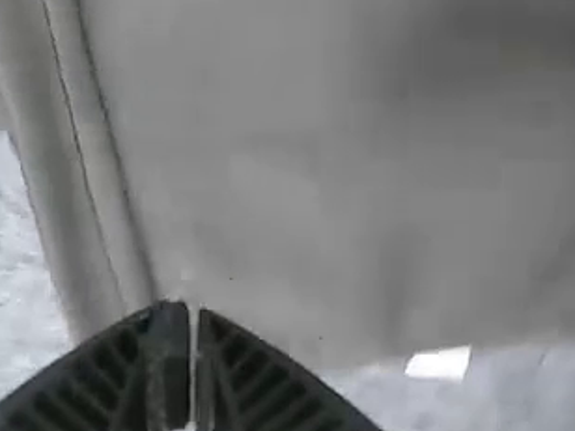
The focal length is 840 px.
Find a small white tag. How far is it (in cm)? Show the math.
Location: (437, 362)
Opposite edges: (407, 362), (467, 362)
Apparent span = 467 − 407 = 60 px
Actual span ≈ 1.6 cm
Distance from the camera = focal length × actual span / apparent span = 840 × 1.6 / 60 = 22.4 cm
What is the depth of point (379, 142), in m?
0.198
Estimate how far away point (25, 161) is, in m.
0.202
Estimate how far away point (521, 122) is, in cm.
19.6
